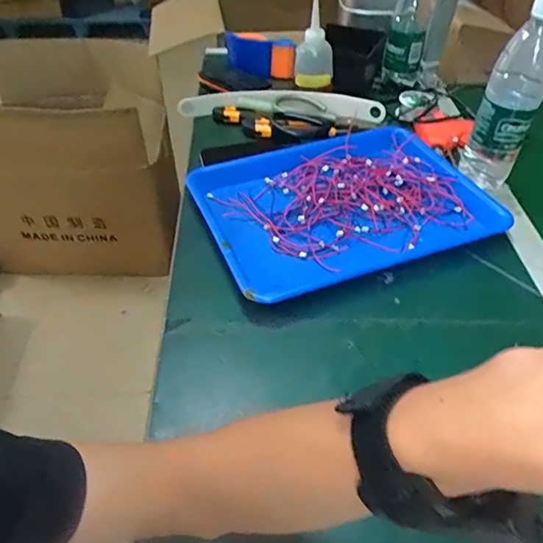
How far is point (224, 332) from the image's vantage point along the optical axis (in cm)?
49.2

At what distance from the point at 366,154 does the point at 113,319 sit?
3.390ft

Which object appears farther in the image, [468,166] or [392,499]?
[468,166]

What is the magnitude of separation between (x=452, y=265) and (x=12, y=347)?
1300 mm

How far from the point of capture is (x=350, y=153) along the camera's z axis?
2.255 feet

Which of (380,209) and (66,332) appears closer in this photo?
(380,209)

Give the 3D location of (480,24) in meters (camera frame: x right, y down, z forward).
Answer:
(0.476, -0.564, 1.123)

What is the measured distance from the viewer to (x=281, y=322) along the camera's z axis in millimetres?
494

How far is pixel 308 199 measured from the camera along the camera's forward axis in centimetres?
61.6

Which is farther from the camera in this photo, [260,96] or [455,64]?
[455,64]

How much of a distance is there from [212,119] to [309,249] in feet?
1.170

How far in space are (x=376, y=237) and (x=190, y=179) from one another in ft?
0.806

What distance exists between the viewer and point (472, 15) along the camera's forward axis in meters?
1.112

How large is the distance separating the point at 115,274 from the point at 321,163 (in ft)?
3.528

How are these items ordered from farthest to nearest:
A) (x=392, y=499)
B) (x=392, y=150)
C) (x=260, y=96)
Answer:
(x=260, y=96), (x=392, y=150), (x=392, y=499)

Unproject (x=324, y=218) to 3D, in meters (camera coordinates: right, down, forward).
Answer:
(0.065, -0.064, 0.597)

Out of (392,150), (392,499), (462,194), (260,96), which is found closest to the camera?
(392,499)

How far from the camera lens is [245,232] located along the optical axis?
1.861 feet

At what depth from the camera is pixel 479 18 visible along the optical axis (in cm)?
111.9

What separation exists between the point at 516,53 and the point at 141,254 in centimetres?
118.0

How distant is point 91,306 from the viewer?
147.4 cm

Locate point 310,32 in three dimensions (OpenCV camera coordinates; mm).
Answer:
(59, -358, 737)

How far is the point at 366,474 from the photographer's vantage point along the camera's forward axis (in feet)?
0.686
